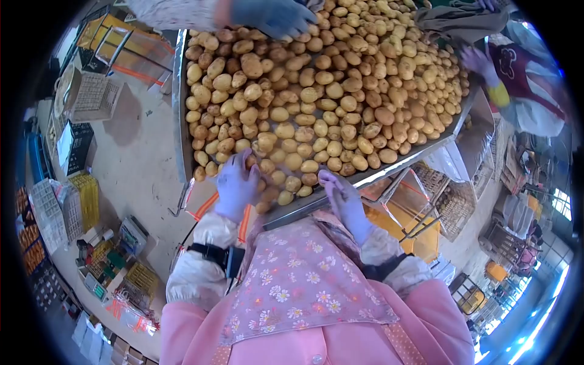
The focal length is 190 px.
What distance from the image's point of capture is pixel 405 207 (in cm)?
89.0

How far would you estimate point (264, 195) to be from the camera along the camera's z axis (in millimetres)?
507

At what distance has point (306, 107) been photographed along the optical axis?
427 mm

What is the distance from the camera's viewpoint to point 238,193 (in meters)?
0.37

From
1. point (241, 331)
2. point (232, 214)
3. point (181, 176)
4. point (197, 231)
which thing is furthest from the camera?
point (181, 176)

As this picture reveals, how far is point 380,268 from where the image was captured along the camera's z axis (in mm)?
346

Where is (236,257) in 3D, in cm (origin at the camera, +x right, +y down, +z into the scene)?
(-13.2, 13.3, 35.4)

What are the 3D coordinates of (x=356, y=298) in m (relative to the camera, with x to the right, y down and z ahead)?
(0.076, 0.142, 0.214)

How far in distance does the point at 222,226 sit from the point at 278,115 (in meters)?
0.28

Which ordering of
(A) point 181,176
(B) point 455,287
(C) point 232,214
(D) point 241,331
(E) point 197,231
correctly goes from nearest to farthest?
(D) point 241,331, (E) point 197,231, (C) point 232,214, (A) point 181,176, (B) point 455,287

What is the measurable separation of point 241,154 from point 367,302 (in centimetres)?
36.7

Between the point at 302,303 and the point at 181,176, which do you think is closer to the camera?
the point at 302,303

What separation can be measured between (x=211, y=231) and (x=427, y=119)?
65.9cm

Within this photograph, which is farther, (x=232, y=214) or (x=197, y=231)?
(x=232, y=214)

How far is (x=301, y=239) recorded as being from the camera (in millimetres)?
347

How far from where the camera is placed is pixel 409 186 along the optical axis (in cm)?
86.7

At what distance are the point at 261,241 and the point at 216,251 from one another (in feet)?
0.33

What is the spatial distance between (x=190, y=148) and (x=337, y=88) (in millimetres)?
410

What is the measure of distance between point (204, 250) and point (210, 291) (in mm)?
81

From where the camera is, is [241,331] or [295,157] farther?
[295,157]

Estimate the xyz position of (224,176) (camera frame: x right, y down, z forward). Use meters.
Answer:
(-0.165, -0.035, 0.380)

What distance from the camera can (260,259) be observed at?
0.32 meters

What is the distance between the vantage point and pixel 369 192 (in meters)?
1.11
